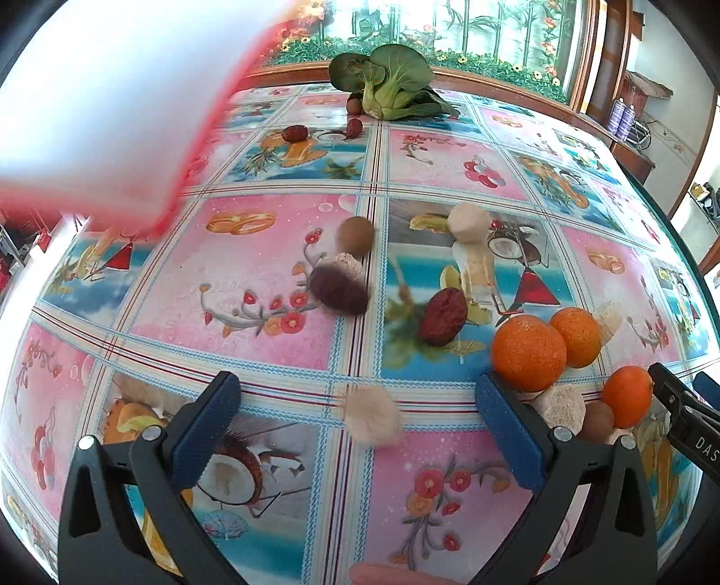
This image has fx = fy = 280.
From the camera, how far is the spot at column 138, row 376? 10.7 cm
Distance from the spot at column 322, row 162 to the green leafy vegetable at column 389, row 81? 15.4 cm
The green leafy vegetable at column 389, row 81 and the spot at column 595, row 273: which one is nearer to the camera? The spot at column 595, row 273
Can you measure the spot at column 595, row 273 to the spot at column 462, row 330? 13.4 cm
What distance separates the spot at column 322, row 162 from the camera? 21.8 cm
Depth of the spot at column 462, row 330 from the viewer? 12.7 cm
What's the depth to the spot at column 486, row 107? 34.0 cm
